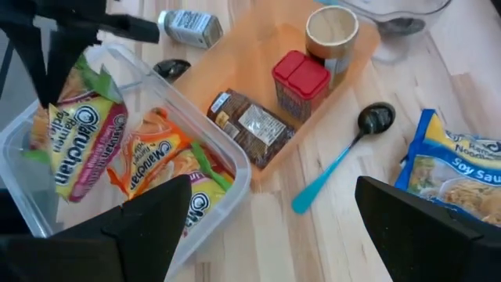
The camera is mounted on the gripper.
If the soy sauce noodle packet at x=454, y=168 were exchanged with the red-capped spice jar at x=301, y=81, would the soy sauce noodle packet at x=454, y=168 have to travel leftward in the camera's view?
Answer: Yes.
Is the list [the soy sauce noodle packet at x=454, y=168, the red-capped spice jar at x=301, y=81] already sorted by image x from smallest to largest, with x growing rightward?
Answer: No.
